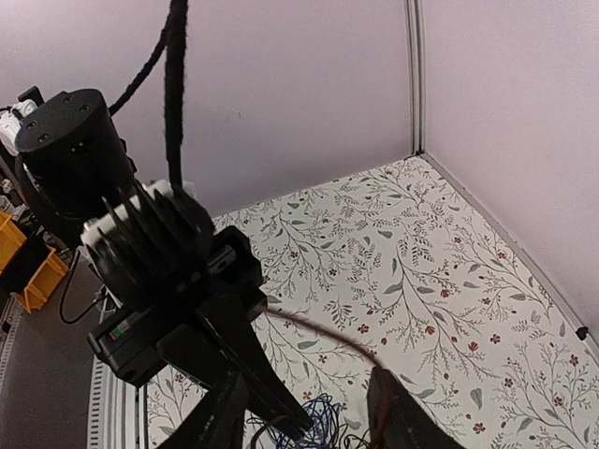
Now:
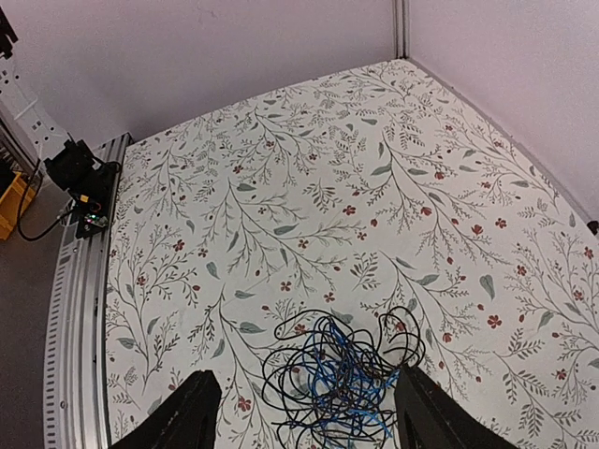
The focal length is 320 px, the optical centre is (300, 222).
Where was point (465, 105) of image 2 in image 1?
[474, 211]
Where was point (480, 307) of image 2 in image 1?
[468, 416]
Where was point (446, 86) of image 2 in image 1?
[458, 188]
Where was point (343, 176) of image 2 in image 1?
[359, 294]
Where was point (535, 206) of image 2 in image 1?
[529, 319]
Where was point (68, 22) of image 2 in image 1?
hidden
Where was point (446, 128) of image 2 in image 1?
[455, 240]
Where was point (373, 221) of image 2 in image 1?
[383, 340]
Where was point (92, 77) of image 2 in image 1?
hidden
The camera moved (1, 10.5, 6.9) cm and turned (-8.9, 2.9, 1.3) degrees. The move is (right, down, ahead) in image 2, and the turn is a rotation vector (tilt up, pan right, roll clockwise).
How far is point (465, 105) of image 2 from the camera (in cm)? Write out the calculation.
Match in image 1: (474, 211)
Lens distortion: too large to triangulate
Depth ≈ 54.1 cm
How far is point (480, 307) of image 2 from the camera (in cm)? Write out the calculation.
Match in image 1: (468, 416)
Lens distortion: too large to triangulate
Depth ≈ 31.4 cm
